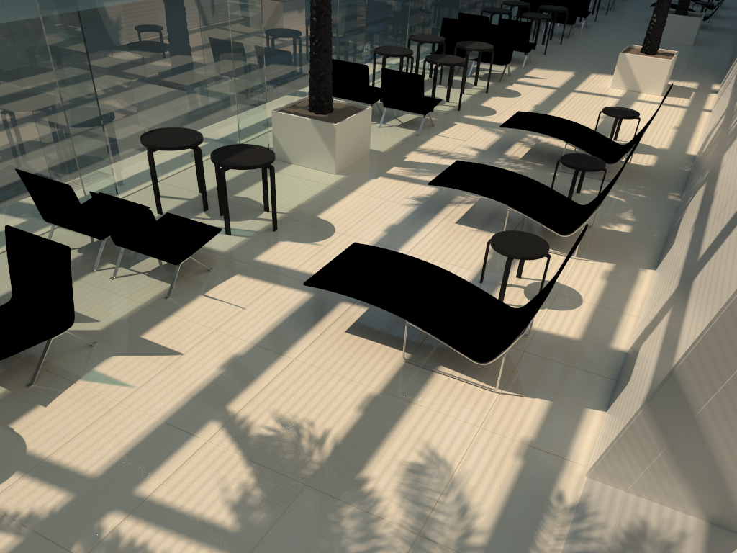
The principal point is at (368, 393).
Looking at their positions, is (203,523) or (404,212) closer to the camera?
(203,523)

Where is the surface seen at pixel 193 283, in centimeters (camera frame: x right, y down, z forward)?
(-169, -107, 609)

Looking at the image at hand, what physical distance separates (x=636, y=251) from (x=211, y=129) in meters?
5.70

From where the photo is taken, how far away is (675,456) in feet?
12.9

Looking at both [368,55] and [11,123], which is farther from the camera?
[368,55]

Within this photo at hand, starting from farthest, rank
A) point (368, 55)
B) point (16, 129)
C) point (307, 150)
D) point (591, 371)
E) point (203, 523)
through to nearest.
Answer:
point (368, 55) → point (307, 150) → point (16, 129) → point (591, 371) → point (203, 523)

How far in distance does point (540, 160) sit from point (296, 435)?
22.1 ft

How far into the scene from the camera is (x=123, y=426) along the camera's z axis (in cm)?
451

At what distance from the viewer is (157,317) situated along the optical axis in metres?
5.60

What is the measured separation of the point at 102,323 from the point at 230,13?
5.03 meters

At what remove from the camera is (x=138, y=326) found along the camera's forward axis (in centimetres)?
549

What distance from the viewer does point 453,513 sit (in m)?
4.05

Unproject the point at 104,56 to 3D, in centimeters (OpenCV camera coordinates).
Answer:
(-280, -358, 667)

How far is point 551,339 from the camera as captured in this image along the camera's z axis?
5643 millimetres

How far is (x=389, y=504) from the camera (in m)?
4.08

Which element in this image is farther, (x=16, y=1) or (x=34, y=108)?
(x=34, y=108)

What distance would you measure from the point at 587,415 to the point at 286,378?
7.80 feet

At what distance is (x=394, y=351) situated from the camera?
5382 mm

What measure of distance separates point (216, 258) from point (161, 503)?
3264 millimetres

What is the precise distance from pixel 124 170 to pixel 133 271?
1939 mm

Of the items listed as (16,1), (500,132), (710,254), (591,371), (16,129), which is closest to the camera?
(710,254)

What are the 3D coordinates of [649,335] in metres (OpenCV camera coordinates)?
(2.21, -0.45, 4.92)

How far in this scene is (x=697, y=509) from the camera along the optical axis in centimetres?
408
